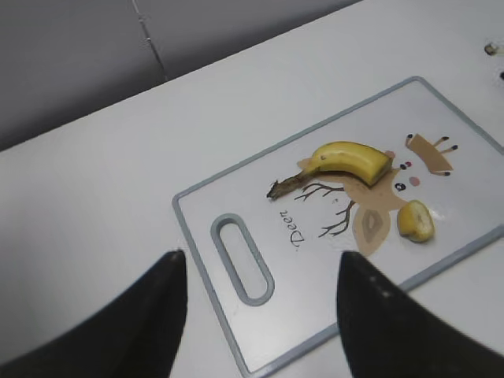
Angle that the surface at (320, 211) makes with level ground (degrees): 1
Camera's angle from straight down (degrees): 32
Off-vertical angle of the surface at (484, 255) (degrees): 90
